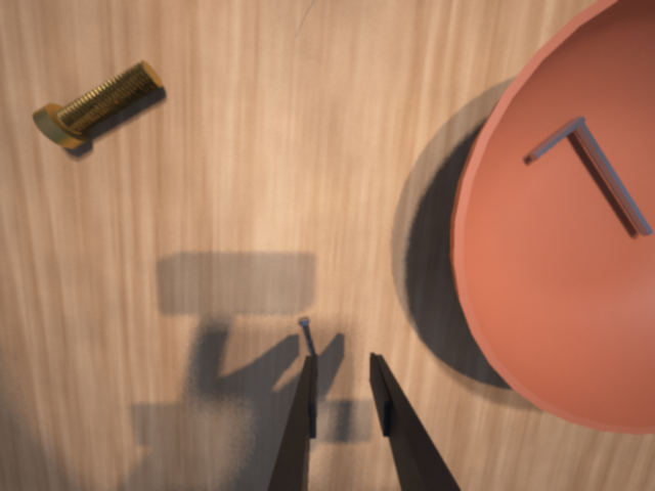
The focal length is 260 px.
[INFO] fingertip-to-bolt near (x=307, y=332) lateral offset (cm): left: 1.5
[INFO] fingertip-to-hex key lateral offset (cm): right: 10.8
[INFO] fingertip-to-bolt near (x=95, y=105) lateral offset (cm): left: 9.4
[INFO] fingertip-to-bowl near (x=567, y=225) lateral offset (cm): right: 10.2
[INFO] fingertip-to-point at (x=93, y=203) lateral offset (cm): left: 11.0
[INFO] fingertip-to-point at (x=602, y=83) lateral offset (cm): right: 9.9
